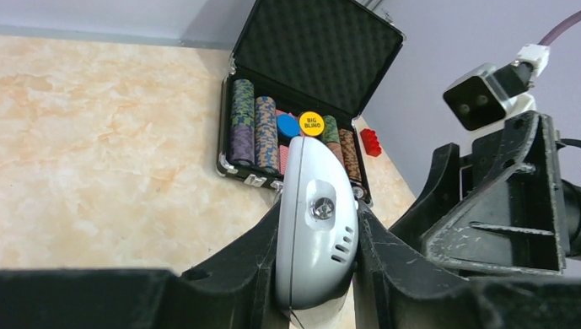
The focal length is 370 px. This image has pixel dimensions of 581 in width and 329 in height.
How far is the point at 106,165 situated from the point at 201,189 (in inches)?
4.90

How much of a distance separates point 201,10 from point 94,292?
0.721 metres

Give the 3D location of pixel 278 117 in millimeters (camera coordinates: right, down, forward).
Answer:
(-20, -86, 675)

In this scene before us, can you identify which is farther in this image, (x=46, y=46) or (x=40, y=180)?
(x=46, y=46)

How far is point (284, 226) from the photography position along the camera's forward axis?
90 millimetres

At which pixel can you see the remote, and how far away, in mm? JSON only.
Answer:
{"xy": [318, 211], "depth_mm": 87}

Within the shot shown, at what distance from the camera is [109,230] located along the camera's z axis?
43.9cm

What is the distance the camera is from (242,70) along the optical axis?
2.192 feet

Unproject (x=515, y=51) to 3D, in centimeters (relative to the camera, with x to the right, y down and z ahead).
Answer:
(44.2, -22.1, 67.3)

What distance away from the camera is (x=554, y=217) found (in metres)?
0.189

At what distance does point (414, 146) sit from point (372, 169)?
14.5cm

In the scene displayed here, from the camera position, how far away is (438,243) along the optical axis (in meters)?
0.180

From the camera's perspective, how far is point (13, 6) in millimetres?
508

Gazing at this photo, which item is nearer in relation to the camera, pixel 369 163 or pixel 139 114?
pixel 139 114

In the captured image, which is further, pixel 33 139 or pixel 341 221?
pixel 33 139

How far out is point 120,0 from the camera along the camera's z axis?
0.578 meters

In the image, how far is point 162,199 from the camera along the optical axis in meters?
0.496

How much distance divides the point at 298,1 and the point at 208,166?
1.064 feet
